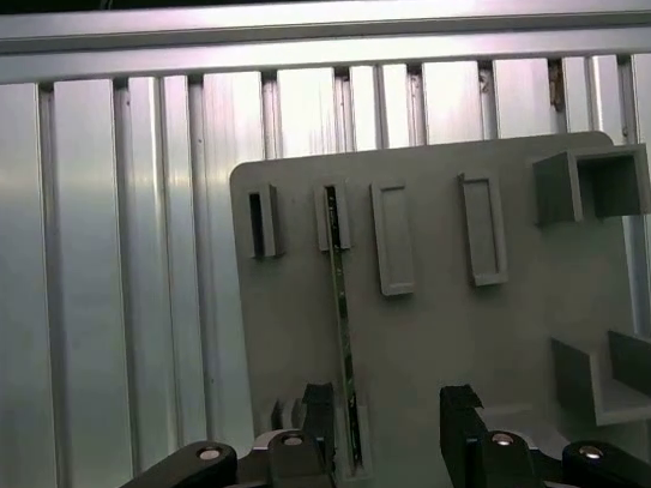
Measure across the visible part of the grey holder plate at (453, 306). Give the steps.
Physical size: about 20.6 cm
Edge pixels: (246, 342), (629, 305)
Size in the image = sqrt((629 - 246)^2 + (342 - 305)^2) = 385 px
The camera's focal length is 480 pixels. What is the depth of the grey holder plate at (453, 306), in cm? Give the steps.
Depth = focal length * physical size / size in the image = 480 * 20.6 / 385 = 25.7 cm
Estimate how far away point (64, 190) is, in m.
0.253
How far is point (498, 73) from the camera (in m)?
0.263
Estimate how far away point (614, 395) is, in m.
0.230
